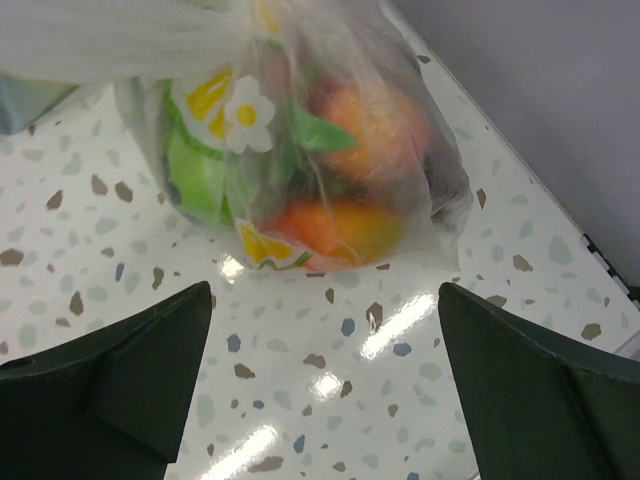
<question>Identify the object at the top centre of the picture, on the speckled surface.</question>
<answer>It is a clear plastic bag with printed designs, holding colourful fruit.</answer>
<question>For this image, is the fruit at (340, 225) less than 20 inches away from the camera? (yes/no)</question>
<answer>yes</answer>
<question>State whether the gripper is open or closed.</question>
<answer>Open</answer>
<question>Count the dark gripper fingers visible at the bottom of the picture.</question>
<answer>There are two dark gripper fingers.</answer>
